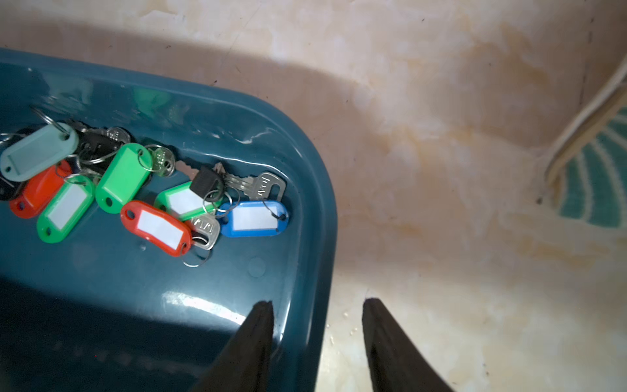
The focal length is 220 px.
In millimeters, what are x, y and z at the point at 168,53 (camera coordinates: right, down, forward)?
(-104, -92, 155)

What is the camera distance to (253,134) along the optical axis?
12.1 centimetres

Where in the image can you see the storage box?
(326, 220)

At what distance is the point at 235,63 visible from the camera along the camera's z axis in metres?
0.154

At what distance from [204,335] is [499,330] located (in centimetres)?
19.9

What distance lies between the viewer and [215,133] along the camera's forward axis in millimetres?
134

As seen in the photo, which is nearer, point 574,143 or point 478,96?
point 574,143

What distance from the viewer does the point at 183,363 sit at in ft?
0.480

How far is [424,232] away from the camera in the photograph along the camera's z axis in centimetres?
15.1

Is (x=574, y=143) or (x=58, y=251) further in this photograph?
(x=58, y=251)

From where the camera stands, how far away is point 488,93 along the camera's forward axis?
15.3cm

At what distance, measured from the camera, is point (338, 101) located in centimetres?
15.3

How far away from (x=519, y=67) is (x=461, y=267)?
0.137m

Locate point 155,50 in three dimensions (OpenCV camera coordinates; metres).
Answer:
(-0.114, -0.095, 0.155)

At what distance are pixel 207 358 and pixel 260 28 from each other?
214 millimetres

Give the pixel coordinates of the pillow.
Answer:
[593,170]

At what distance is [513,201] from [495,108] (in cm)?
6.1

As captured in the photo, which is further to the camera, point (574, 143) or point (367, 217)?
point (367, 217)

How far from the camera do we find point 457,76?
154 mm
